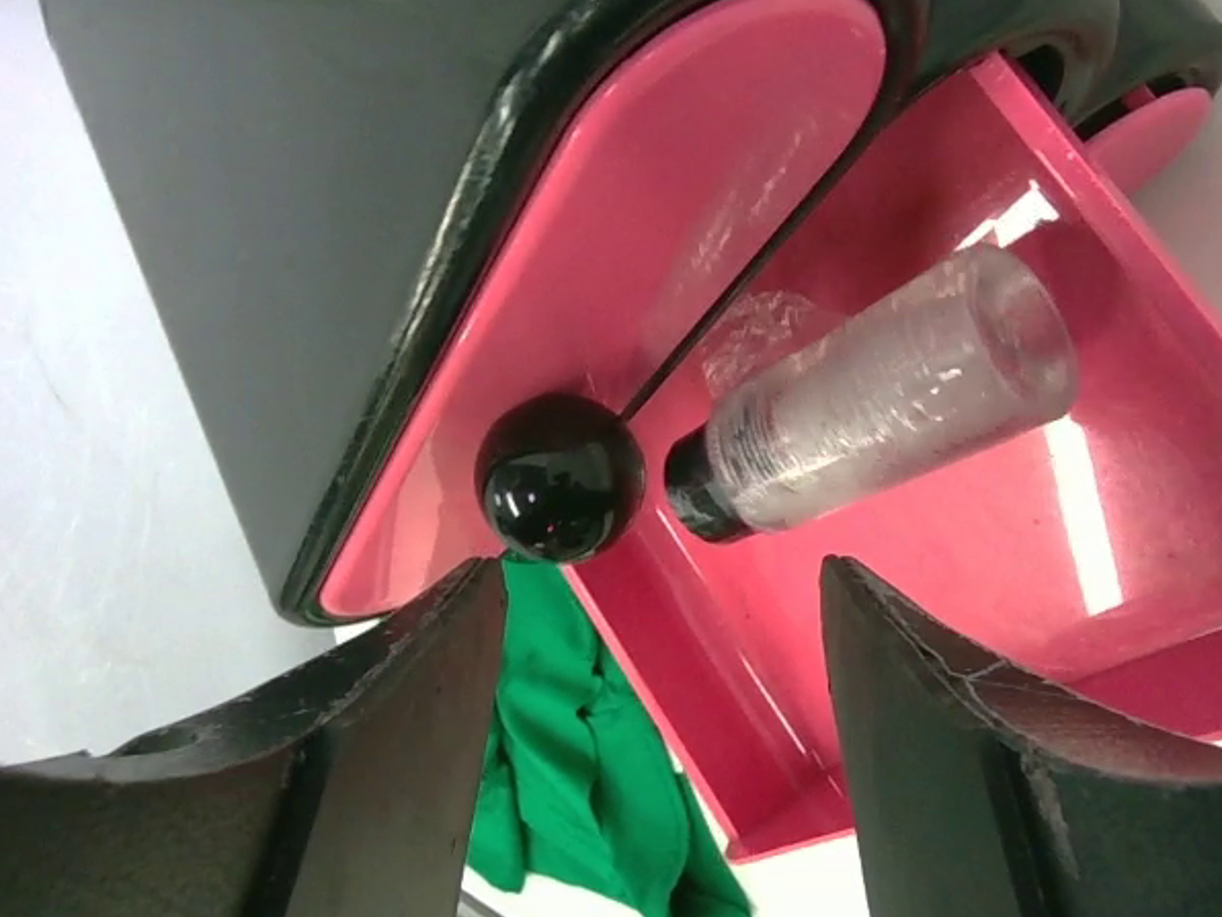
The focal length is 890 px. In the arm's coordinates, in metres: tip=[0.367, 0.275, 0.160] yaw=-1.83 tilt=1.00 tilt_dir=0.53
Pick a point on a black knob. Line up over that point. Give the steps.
Black knob: pixel (558, 458)
Where the gripper would land: (834, 515)
Error right in the picture: about -0.016 m
Error up in the picture: about 0.018 m
Picture right, in the arm's axes = (cos(yaw), sin(yaw)) = (cos(-1.83), sin(-1.83)) = (-0.256, -0.967)
Picture up, in the arm's axes = (-sin(yaw), cos(yaw)) = (0.967, -0.256)
Move = error right * picture right + error up * picture up = -0.016 * (-0.256, -0.967) + 0.018 * (0.967, -0.256) = (0.022, 0.011) m
Target = tip + move = (0.367, 0.275) + (0.022, 0.011) = (0.389, 0.286) m
Length of the move = sqrt(0.022^2 + 0.011^2) = 0.025 m
Already lined up (within 0.02 m)? 0.025 >= 0.02, so no
